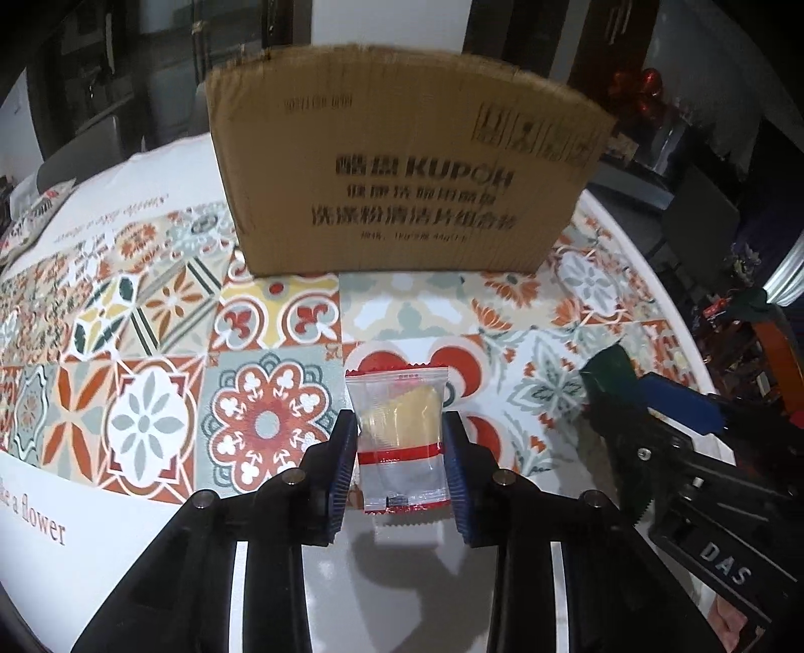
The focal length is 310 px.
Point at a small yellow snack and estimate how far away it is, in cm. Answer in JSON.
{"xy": [408, 420], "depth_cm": 12.0}
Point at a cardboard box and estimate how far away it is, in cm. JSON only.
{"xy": [356, 157], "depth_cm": 14.2}
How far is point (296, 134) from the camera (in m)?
0.124
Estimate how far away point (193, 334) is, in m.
0.184
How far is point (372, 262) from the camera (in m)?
0.216
